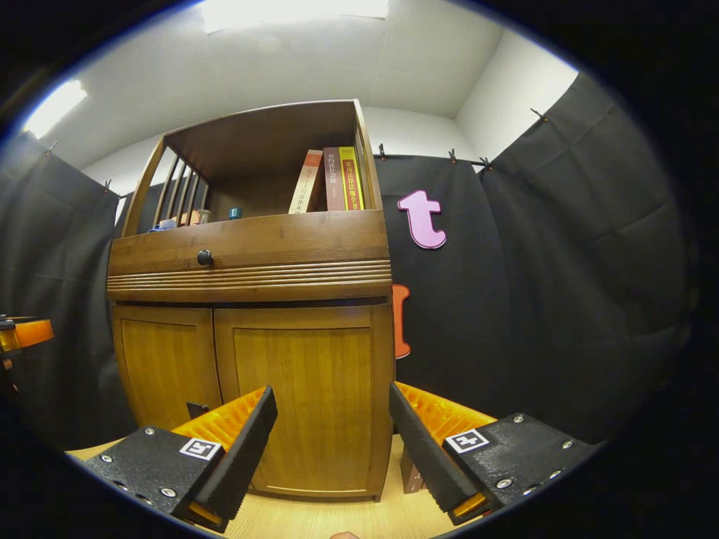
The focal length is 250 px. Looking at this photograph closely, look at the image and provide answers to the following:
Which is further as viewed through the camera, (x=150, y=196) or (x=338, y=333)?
(x=150, y=196)

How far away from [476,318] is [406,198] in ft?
2.260

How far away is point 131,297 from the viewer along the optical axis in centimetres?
29.1

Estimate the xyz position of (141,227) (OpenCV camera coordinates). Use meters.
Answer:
(-1.035, -0.245, 0.792)

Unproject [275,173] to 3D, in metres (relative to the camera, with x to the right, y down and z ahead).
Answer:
(-0.334, -0.462, 0.888)

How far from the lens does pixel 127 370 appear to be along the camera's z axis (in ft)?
0.905

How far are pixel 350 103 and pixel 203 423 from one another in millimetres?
773

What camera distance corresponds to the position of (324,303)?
339mm

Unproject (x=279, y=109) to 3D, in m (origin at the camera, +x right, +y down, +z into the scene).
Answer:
(-0.203, -0.528, 0.521)

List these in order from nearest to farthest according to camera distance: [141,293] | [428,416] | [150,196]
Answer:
[428,416] → [141,293] → [150,196]

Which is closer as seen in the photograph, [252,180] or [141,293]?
[141,293]

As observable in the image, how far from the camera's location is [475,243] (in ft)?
3.382

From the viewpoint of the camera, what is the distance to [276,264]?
330mm

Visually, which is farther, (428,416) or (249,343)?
(249,343)

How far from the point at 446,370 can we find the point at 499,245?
683mm

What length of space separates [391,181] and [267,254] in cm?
98.0

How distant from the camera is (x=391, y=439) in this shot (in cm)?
30.3

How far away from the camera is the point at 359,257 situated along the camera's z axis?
34.2 centimetres

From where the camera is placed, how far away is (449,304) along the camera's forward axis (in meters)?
0.949

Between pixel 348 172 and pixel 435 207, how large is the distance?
0.647m

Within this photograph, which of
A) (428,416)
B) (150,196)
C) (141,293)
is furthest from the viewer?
(150,196)

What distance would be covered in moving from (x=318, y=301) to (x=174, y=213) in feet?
2.673

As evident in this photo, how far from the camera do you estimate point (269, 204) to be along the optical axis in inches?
32.97
